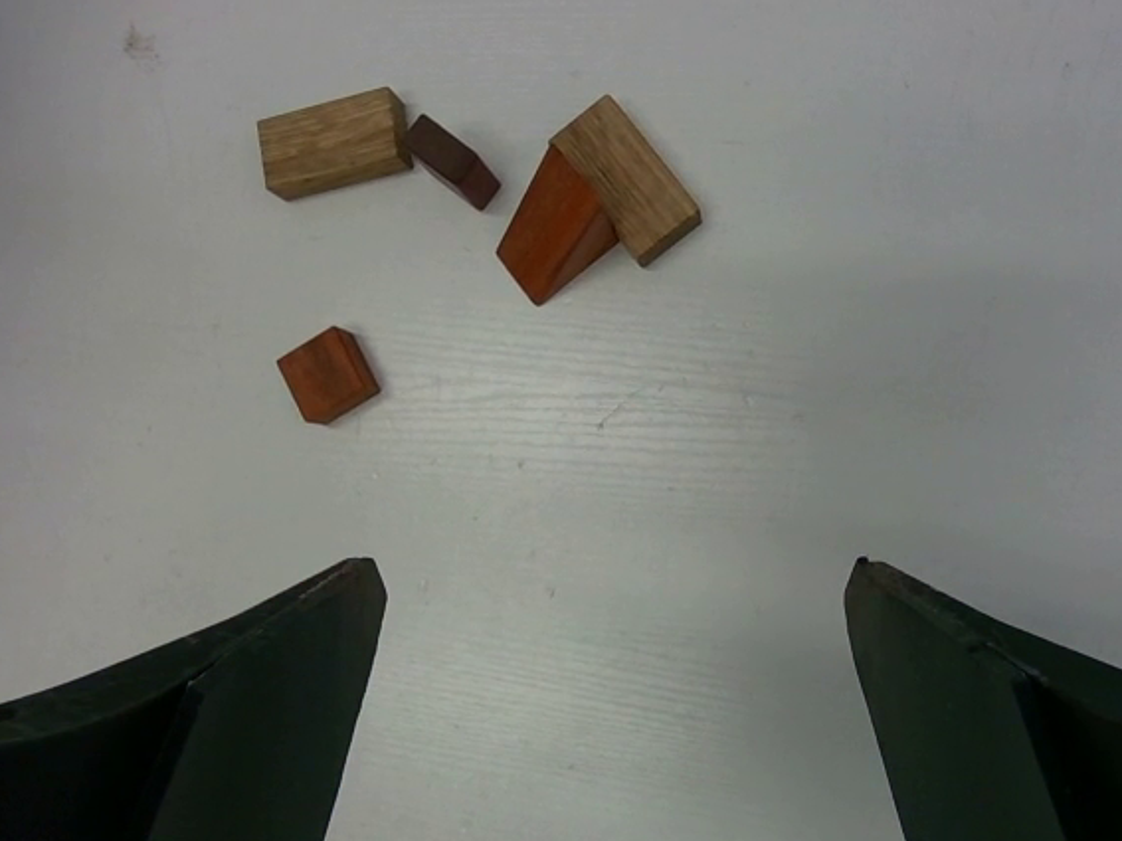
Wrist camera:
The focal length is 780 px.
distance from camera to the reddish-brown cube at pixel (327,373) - 306 mm
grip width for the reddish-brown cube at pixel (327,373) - 31 mm
